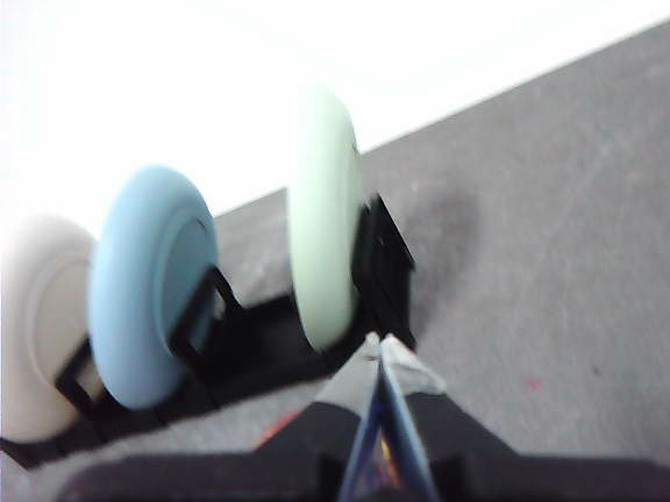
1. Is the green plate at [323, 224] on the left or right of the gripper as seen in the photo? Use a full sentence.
The side of the gripper that the green plate at [323, 224] is on is the left.
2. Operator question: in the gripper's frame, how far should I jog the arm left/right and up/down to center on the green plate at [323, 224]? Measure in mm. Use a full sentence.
Aligning the claw with the green plate at [323, 224] in the tool frame takes 35 mm to the left and 28 mm down.
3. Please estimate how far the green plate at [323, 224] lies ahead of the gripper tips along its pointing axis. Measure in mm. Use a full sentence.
The green plate at [323, 224] lies ahead of the gripper tips, along the gripper axis, by 190 mm.
